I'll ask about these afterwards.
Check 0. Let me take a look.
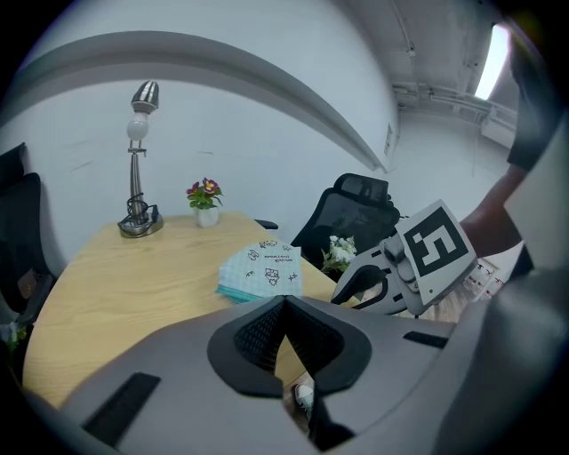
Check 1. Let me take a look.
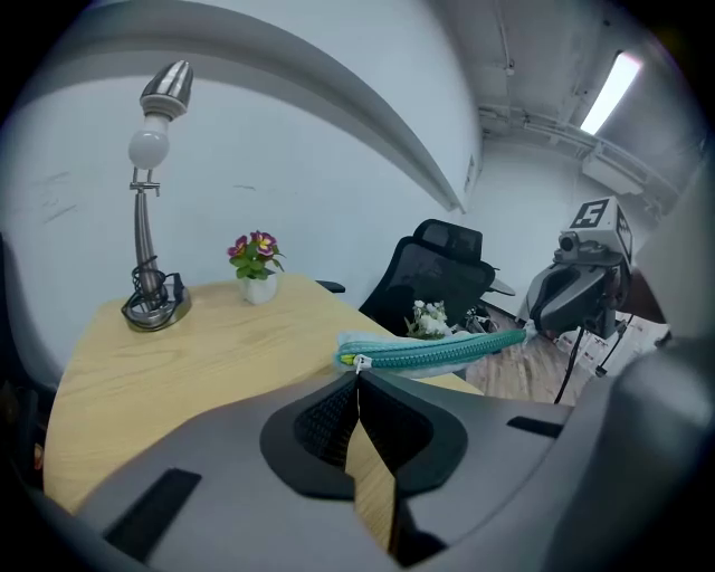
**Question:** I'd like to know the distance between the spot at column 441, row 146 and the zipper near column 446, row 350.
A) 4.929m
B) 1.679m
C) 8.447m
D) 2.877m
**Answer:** B) 1.679m

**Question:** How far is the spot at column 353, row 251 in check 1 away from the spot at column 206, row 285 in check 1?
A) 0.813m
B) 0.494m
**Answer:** A) 0.813m

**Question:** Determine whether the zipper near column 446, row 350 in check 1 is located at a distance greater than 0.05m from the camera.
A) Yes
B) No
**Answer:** A) Yes

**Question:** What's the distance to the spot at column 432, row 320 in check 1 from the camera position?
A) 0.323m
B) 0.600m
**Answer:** B) 0.600m

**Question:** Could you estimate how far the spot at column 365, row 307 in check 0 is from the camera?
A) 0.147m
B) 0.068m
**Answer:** A) 0.147m

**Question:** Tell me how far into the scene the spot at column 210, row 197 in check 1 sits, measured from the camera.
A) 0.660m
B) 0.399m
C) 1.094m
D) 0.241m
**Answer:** B) 0.399m

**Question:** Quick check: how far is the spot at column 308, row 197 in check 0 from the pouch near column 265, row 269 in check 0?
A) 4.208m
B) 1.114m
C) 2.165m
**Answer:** B) 1.114m

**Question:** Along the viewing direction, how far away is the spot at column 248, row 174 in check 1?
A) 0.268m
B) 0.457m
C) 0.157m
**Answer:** B) 0.457m

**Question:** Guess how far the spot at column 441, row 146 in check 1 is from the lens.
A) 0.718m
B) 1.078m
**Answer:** B) 1.078m

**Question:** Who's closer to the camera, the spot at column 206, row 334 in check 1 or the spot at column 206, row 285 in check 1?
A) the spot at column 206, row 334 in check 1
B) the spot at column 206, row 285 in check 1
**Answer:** A) the spot at column 206, row 334 in check 1

